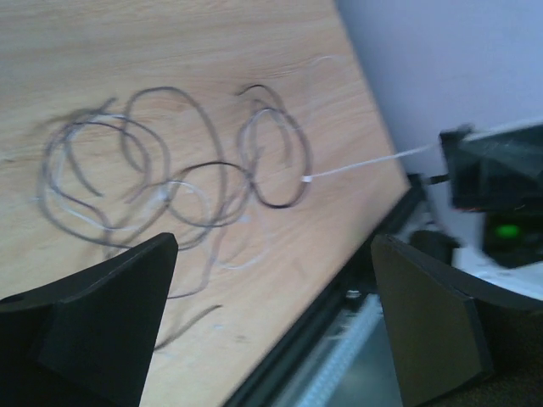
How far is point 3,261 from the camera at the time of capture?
0.280m

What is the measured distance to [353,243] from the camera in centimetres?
59.8

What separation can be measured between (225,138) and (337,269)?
285 millimetres

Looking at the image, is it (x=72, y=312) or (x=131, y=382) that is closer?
(x=72, y=312)

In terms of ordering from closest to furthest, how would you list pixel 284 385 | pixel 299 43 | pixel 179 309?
1. pixel 179 309
2. pixel 284 385
3. pixel 299 43

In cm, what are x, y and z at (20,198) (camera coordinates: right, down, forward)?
(-22.4, -0.5, 29.3)

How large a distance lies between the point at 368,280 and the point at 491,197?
0.350 metres

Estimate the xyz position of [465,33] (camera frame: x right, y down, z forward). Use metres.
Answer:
(0.367, -0.325, 0.622)

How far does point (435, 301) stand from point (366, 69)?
2.567 ft

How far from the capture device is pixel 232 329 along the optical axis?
16.24 inches

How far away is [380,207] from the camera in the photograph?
2.210 ft

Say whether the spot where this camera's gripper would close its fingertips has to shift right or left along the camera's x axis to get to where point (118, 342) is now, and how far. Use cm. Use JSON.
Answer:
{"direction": "left", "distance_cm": 3.8}

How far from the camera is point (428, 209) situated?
806mm

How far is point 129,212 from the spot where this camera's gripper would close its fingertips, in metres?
0.251

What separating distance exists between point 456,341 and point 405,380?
41 millimetres

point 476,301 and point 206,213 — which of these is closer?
point 476,301

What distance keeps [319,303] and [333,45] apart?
19.11 inches

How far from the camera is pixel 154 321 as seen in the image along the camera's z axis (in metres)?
0.124

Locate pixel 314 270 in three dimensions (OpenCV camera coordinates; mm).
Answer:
(67, 104, 523)

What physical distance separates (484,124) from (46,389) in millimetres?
805

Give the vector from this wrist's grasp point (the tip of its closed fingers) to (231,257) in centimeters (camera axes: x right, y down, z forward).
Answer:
(-4.6, 5.0, 27.7)

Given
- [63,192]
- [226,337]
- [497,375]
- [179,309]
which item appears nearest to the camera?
[497,375]

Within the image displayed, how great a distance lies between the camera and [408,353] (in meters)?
0.109

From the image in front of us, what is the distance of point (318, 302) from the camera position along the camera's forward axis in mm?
517

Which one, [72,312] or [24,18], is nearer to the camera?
[72,312]

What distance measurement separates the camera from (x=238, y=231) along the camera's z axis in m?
0.441

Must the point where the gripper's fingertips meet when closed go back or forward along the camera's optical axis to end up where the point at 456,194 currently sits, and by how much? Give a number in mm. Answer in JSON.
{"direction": "forward", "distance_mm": 128}
